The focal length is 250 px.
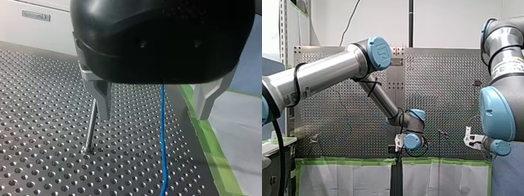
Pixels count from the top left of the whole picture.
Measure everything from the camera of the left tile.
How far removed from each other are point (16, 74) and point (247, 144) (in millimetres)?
505

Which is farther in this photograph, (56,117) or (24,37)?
(24,37)

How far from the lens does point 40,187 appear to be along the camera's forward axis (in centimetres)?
29.5

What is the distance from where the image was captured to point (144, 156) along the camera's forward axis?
38.9 centimetres

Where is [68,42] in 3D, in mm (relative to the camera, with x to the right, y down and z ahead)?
(-285, -251, 1148)

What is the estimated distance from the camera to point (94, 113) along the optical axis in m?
0.344

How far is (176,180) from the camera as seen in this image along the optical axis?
35.6 cm

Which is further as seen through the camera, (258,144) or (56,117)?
(258,144)

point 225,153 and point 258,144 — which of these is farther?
point 258,144

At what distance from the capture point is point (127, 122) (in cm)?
46.4

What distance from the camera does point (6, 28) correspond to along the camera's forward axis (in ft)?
3.609

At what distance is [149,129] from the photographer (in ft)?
1.510

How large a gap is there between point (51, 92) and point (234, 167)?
36.7 centimetres

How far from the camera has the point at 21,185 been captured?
29.3 cm

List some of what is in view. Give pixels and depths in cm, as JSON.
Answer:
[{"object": "slender metal post", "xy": [91, 131], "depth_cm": 35.8}]

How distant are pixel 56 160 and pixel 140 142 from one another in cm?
14.2

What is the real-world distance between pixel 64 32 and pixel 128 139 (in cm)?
84.7

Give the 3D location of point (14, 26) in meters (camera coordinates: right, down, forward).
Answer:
(-0.505, -0.310, 1.099)
